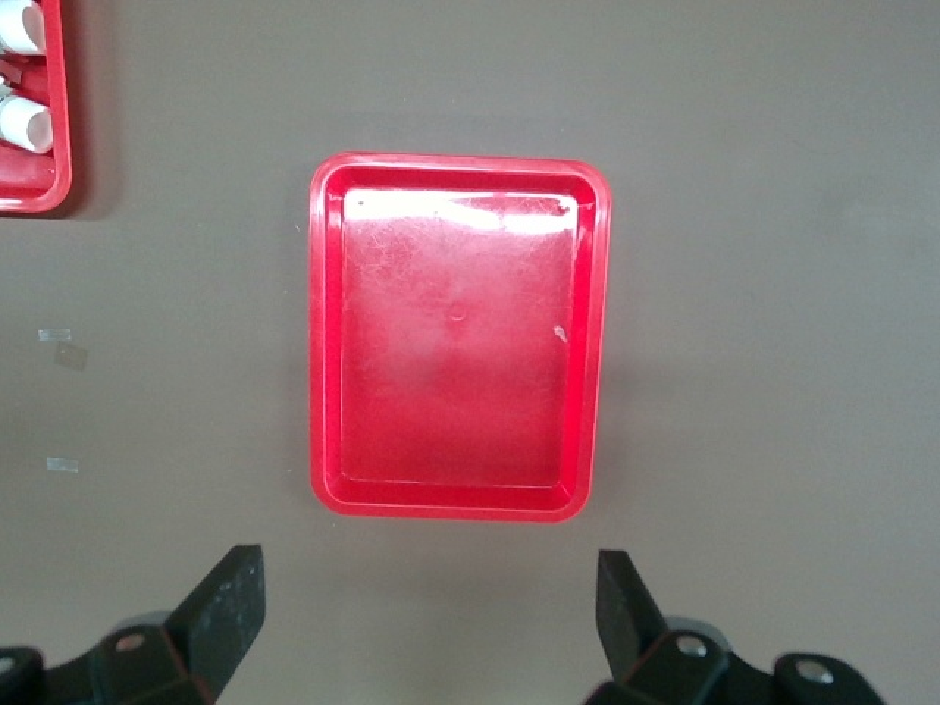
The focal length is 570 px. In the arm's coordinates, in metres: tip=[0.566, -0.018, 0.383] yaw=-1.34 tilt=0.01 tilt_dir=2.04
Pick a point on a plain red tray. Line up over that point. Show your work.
Plain red tray: at (458, 268)
Going straight down, the gripper lands at: (464, 368)
Gap right in the image ≈ -0.004 m
Gap up in the image ≈ 0.096 m
Image right, in the arm's axes = (cos(yaw), sin(yaw)) = (cos(-1.34), sin(-1.34)) = (0.229, -0.973)
Image up, in the arm's axes = (-sin(yaw), cos(yaw)) = (0.973, 0.229)
Move = gap right × image right + gap up × image up = -0.004 × (0.229, -0.973) + 0.096 × (0.973, 0.229) = (0.092, 0.026) m
Target = tip + move = (0.566, -0.018) + (0.092, 0.026) = (0.658, 0.008) m
Distance to move = √(0.092² + 0.026²) = 0.096 m
Lined up already (within 0.02 m)? 0.096 ≥ 0.02, so no
